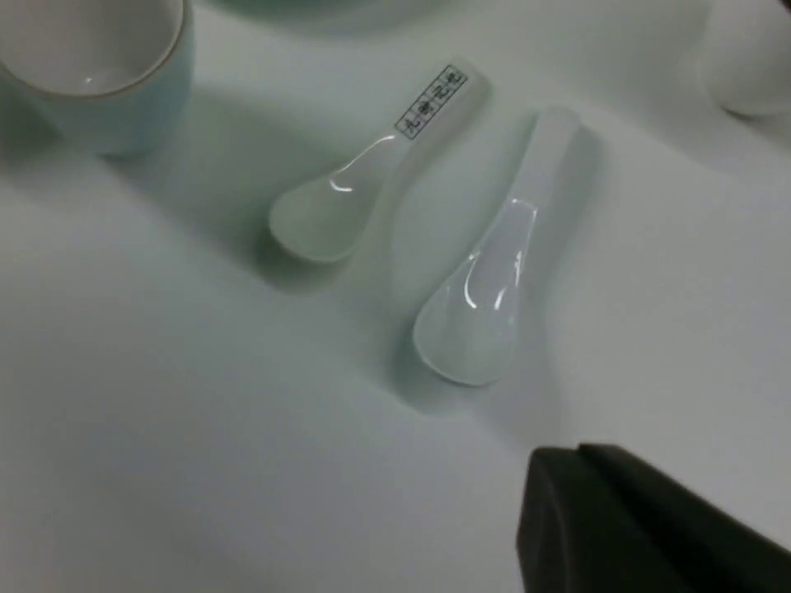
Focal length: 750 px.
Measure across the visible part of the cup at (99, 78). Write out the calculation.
Physical size ~ 6.8 cm
Edges: (8, 78), (191, 78)
Apparent size = 191 - 8 = 183 px
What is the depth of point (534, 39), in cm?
35.2
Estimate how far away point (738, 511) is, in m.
0.301
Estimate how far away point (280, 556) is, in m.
0.291
